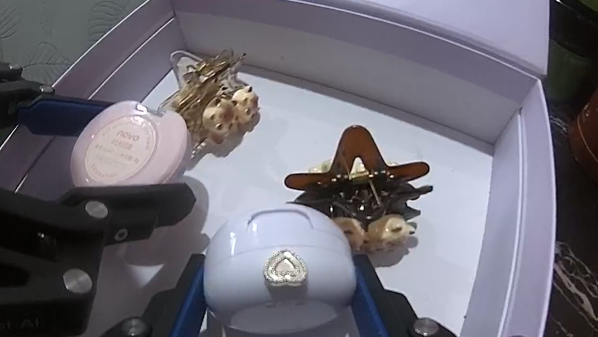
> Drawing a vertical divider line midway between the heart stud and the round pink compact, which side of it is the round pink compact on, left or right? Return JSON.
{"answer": "left"}
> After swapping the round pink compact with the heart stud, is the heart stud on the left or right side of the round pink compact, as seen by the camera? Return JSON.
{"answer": "left"}
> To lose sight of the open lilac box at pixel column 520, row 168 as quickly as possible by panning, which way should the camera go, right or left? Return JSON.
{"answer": "left"}
